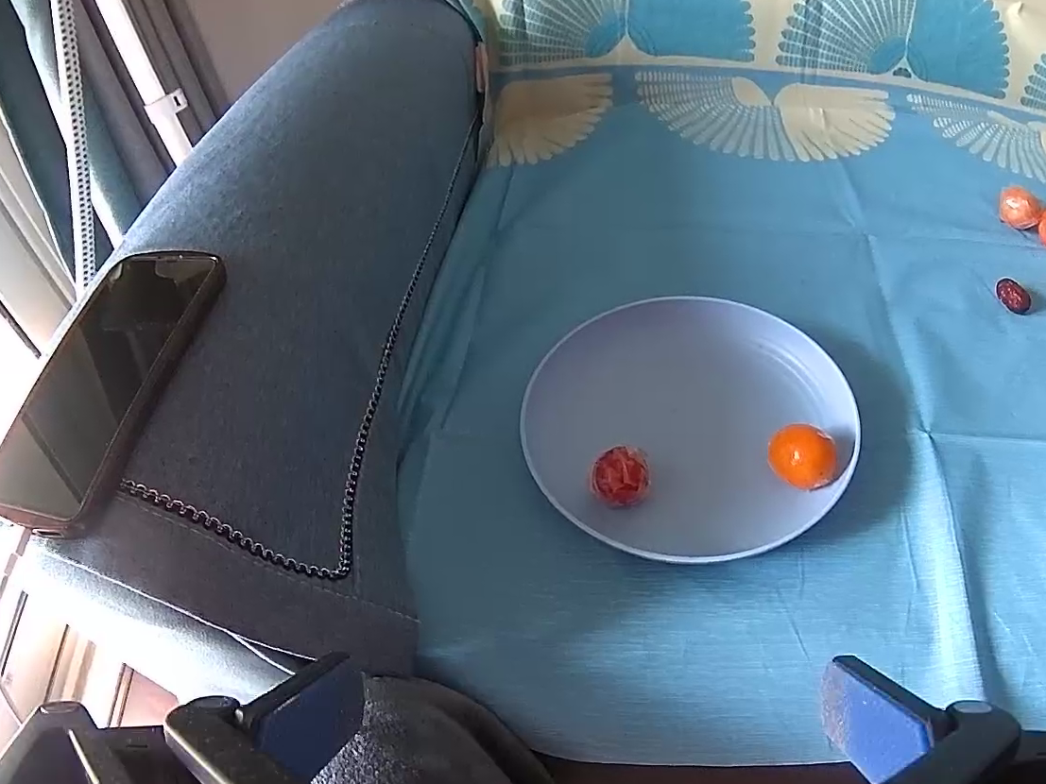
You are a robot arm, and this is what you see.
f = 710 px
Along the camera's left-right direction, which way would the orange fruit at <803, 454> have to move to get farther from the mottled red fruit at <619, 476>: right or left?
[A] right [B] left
A

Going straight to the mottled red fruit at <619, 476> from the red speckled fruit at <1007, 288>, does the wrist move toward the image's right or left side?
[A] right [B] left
B

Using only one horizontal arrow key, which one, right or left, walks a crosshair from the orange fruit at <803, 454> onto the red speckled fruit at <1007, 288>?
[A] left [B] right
B

